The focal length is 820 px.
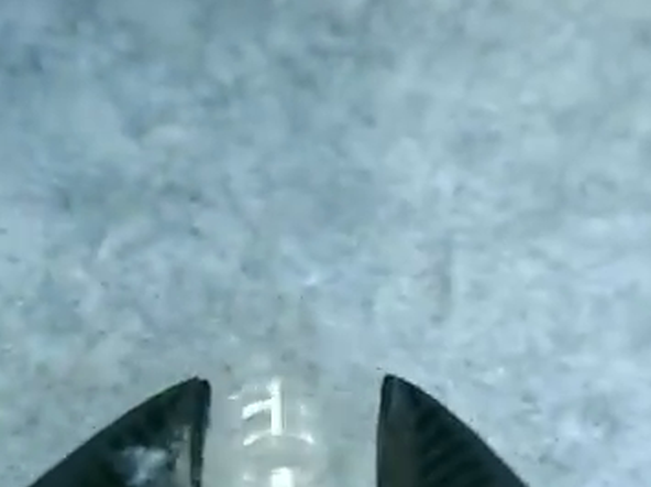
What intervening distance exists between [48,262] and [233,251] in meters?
0.031

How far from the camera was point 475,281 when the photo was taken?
135 millimetres

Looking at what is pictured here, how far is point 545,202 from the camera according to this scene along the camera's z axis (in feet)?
0.421

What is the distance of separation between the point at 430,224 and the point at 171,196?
0.041 metres

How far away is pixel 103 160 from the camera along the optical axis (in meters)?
0.128

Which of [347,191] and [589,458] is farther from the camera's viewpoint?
[589,458]

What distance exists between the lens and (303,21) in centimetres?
11.7

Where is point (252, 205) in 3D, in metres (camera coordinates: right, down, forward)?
(-0.012, -0.006, 0.130)

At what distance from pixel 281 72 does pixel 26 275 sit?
56mm

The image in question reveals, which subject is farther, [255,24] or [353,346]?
[353,346]

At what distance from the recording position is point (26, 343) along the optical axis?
0.474 ft

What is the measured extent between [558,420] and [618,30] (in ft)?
0.224

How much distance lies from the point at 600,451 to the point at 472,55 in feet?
0.253

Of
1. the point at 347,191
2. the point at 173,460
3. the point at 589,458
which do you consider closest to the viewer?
the point at 173,460

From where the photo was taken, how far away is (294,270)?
13.5 centimetres

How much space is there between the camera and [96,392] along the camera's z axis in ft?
0.489

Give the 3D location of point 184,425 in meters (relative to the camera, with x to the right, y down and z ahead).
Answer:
(-0.019, 0.025, 0.110)

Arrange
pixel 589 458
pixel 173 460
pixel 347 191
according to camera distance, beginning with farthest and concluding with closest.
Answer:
pixel 589 458
pixel 347 191
pixel 173 460

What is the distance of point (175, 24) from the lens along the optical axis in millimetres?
118

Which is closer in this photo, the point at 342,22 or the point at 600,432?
the point at 342,22

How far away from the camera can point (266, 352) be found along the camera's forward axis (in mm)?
143

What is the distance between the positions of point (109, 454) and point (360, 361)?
0.053 meters

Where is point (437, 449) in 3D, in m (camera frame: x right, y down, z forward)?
(0.015, 0.027, 0.108)
